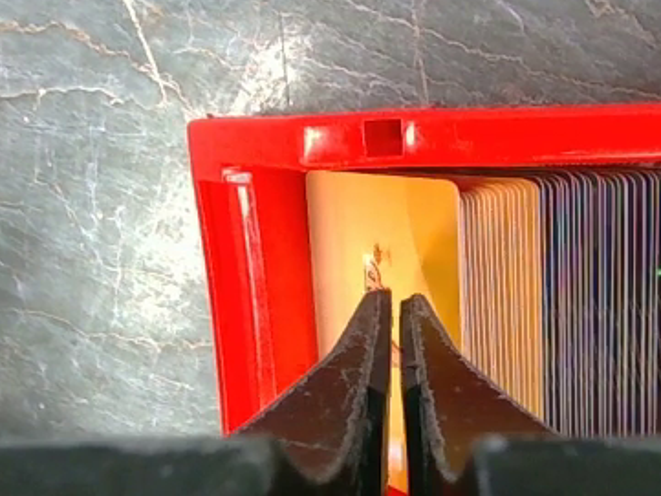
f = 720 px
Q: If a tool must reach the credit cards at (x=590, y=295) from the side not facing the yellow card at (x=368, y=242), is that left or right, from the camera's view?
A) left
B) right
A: B
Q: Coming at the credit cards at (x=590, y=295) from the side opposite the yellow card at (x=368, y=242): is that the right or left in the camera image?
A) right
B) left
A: A
